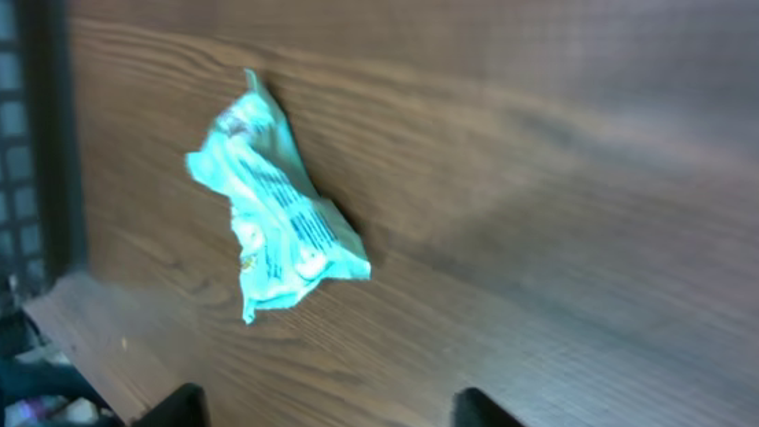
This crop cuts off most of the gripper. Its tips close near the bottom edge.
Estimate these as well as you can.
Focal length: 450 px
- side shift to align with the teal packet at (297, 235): left by 0.021 meters
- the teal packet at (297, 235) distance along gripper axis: 0.118 meters
